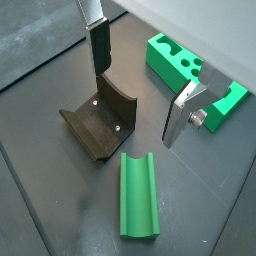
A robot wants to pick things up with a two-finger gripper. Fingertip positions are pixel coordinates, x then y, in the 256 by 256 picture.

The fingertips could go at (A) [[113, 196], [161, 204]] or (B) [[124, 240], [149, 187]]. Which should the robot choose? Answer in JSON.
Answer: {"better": "A", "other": "too_narrow"}

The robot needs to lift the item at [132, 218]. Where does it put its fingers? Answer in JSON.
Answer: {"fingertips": [[114, 196], [159, 196]]}

